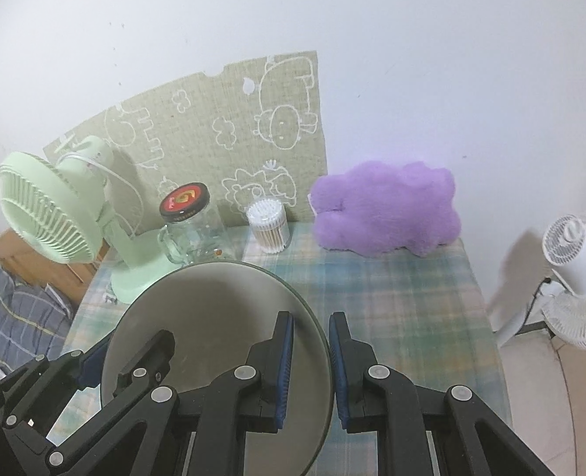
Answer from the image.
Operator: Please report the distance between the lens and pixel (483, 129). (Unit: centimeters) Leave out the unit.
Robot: 31.3
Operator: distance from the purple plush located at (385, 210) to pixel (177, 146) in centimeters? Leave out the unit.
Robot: 33.4
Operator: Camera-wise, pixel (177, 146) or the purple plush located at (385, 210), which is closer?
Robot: purple plush located at (385, 210)
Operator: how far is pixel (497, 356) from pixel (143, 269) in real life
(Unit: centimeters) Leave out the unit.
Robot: 55.3
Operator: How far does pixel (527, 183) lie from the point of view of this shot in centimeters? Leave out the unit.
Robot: 35.6
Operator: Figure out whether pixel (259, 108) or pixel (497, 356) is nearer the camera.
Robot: pixel (497, 356)
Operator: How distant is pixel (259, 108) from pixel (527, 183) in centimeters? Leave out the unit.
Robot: 48.7
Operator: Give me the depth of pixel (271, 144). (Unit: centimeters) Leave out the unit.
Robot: 38.5
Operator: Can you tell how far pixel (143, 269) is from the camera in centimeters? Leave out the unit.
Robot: 42.1
